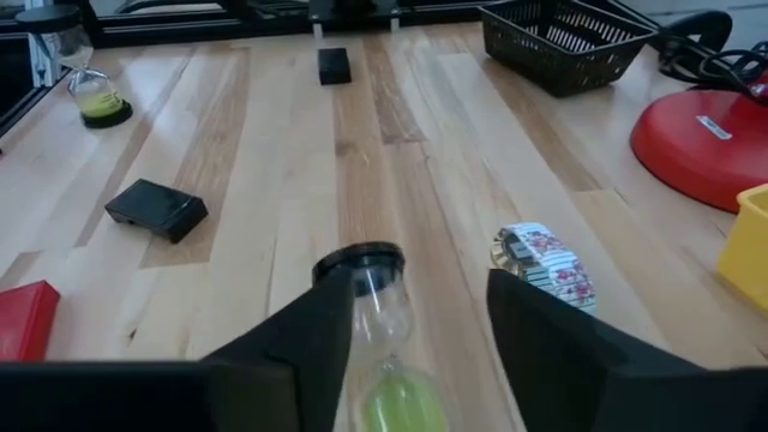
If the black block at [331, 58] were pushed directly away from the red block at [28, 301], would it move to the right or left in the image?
right
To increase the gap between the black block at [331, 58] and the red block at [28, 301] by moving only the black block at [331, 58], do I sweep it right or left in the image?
right
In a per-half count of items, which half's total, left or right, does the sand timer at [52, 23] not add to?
right
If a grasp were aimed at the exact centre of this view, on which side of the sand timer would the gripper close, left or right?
right
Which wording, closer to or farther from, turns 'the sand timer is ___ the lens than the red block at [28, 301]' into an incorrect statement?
closer to
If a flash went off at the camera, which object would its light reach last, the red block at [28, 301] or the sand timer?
the sand timer
